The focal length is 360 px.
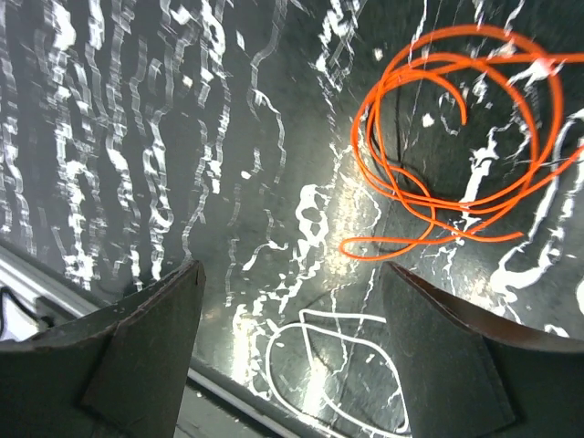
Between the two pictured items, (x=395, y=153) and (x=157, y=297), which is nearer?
(x=157, y=297)

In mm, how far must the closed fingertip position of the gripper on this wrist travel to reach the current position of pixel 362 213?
100

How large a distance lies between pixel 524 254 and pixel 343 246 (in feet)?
0.348

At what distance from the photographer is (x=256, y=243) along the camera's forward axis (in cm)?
28.4

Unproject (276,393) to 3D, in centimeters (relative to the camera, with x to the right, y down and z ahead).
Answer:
(-1.6, 14.8, 30.8)

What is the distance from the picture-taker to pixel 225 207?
292 mm

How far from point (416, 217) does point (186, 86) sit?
0.204 m

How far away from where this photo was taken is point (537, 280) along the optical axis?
0.192 m

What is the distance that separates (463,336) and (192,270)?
0.093 metres

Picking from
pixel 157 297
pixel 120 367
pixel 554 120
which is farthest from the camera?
pixel 554 120

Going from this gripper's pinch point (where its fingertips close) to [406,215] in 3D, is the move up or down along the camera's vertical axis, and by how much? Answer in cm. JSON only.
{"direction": "up", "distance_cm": 2.4}

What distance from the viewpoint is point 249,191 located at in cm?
27.7

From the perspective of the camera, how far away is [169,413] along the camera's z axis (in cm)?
10.8

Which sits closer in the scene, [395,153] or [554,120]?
[554,120]

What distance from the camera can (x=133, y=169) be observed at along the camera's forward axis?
1.116 ft

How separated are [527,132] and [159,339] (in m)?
0.192

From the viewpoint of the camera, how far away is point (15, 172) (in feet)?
1.517

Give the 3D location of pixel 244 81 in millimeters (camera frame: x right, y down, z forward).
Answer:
(-37, -102, 257)

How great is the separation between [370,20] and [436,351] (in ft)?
0.617

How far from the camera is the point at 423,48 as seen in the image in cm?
19.4

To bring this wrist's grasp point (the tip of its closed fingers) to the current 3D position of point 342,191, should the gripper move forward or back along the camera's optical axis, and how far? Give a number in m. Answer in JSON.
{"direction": "forward", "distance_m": 0.088}

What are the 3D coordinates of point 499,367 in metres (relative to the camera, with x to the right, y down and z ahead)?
(0.037, 0.026, 0.063)

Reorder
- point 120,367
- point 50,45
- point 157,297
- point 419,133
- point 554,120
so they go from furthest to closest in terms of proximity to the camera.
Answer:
1. point 50,45
2. point 419,133
3. point 554,120
4. point 157,297
5. point 120,367

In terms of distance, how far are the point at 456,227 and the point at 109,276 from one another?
14.53 inches

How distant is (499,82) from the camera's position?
0.181 meters

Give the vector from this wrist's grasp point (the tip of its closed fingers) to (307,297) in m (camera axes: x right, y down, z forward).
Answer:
(0.011, 0.037, 0.122)

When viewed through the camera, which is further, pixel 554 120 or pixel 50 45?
pixel 50 45
